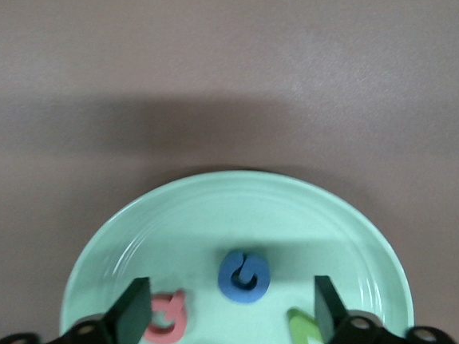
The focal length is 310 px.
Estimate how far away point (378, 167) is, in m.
0.179
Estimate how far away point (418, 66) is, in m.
0.168
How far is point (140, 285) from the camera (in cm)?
14.0
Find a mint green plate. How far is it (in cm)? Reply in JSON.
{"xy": [172, 236], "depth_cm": 17.9}
